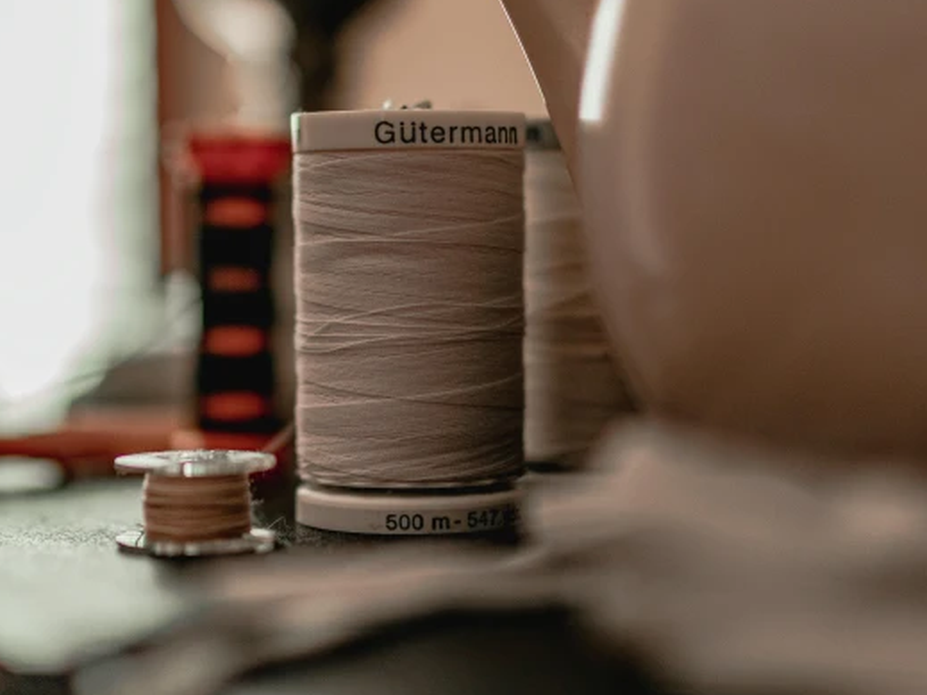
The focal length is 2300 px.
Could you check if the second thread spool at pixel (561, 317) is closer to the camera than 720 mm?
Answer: Yes.
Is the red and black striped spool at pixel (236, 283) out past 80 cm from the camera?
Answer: No.
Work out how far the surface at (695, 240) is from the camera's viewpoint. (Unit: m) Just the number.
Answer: 0.247
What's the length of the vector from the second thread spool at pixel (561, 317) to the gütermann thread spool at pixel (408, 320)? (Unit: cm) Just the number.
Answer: 4.6
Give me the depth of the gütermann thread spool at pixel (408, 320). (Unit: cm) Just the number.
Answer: 31.6
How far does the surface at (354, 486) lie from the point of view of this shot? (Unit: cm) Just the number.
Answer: 31.8
